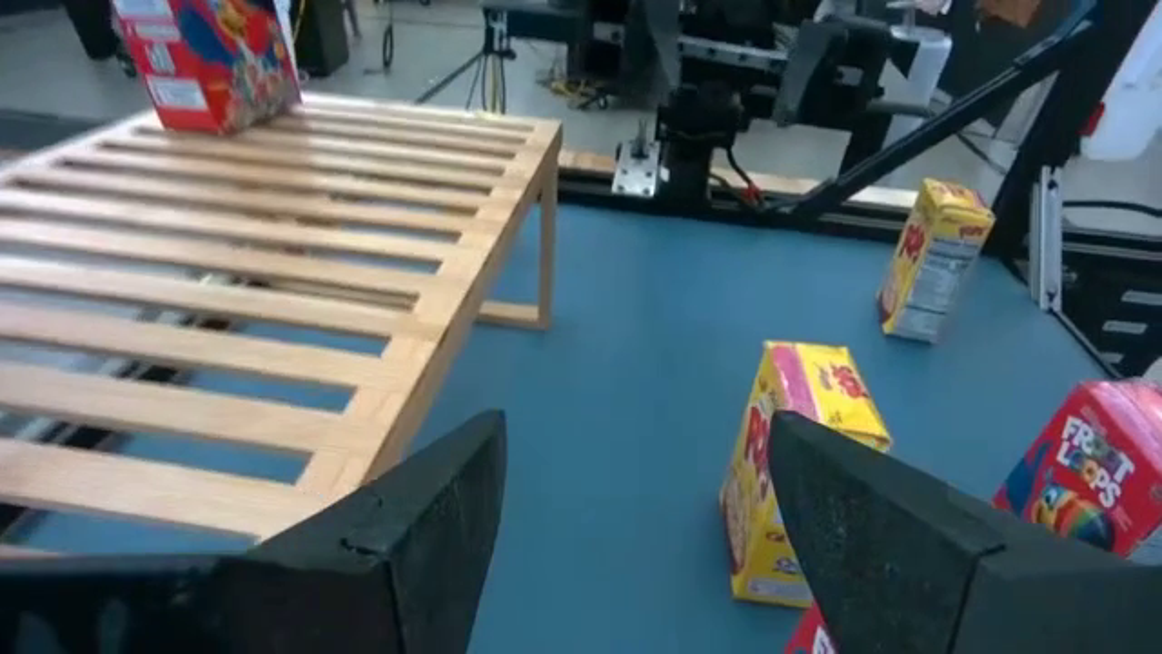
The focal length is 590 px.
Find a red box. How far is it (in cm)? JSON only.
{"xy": [207, 46], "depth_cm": 31.7}
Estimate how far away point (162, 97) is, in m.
0.329
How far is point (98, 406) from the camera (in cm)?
16.5
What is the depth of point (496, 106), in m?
1.310
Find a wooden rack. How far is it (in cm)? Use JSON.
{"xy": [247, 208], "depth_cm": 27.2}
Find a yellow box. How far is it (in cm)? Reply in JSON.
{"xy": [950, 218], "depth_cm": 45.5}
